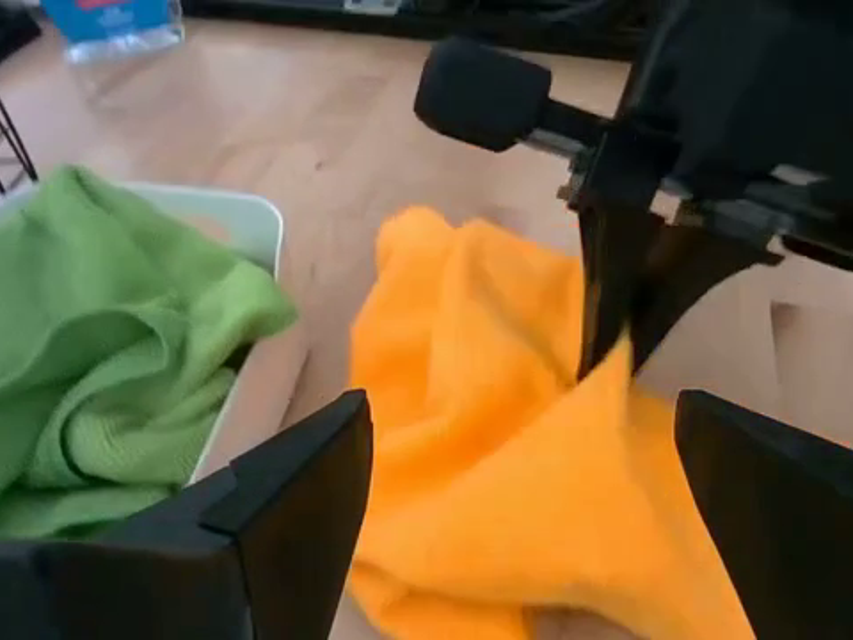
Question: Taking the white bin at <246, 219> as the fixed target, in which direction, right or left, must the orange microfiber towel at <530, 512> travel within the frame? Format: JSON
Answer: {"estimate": "left"}

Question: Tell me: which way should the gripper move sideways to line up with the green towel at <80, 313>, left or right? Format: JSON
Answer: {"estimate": "left"}

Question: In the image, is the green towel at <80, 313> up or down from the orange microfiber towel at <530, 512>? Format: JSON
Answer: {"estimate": "up"}

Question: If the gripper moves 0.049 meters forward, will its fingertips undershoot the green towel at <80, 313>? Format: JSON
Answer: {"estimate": true}

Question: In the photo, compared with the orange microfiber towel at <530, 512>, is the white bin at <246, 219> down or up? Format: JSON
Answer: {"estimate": "up"}

